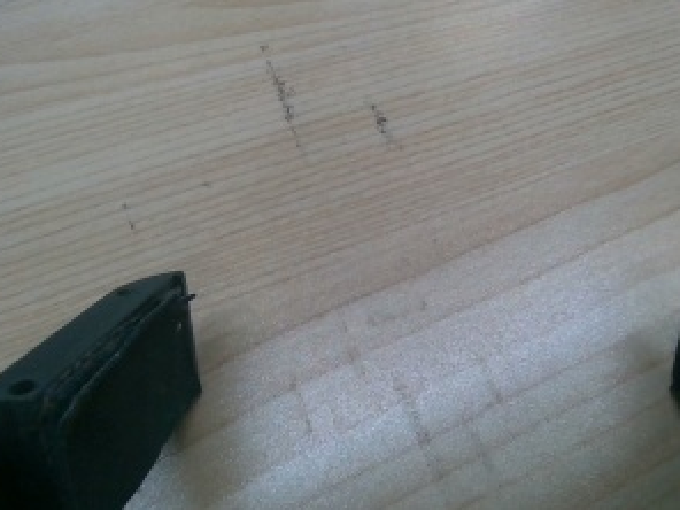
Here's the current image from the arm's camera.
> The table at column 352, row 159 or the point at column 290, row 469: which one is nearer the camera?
the point at column 290, row 469
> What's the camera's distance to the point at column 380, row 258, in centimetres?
10.8 cm
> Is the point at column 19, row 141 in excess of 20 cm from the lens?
no
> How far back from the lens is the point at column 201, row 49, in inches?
5.6 in
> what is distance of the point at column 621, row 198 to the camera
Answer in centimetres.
10.9 cm
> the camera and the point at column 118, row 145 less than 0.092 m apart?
no
